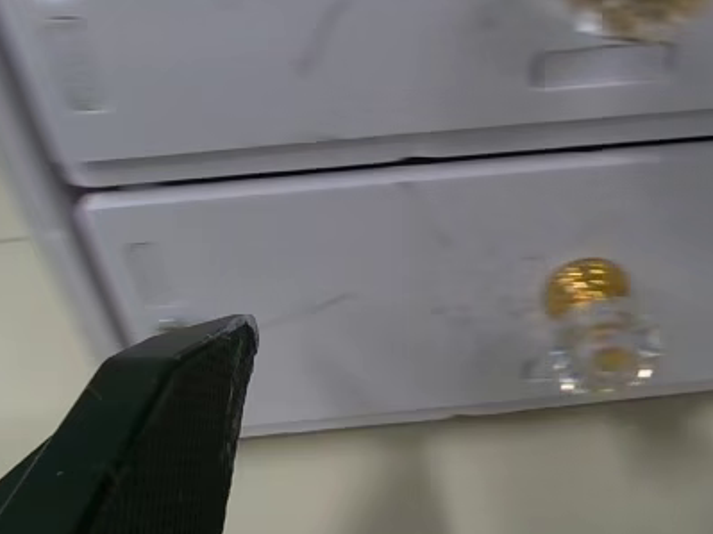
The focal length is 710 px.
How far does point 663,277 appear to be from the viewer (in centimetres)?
11.2

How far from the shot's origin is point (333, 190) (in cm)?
10.5

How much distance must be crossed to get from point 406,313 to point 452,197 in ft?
0.075

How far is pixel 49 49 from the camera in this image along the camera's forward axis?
0.313 feet

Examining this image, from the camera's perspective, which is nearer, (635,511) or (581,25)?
(581,25)

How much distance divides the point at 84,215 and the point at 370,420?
62mm

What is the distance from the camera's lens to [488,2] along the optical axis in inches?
3.52

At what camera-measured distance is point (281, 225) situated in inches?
4.26

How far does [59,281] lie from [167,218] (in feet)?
0.082

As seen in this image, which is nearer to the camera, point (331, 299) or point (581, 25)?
point (581, 25)

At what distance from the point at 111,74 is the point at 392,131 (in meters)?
0.038

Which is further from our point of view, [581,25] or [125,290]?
[125,290]

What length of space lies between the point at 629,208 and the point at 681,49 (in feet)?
0.082

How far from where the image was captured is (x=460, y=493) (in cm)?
13.1

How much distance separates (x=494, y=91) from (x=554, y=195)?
0.064 feet

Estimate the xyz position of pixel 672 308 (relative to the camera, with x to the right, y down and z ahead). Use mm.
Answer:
(55, 7, 116)

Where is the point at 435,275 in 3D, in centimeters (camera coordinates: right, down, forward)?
(1.3, 0.1, 11.3)

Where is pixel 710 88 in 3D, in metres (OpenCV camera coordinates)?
(0.050, -0.025, 0.094)

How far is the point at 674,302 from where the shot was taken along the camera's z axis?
11.5 centimetres

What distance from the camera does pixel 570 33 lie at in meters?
0.091

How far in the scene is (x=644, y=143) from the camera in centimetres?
10.3
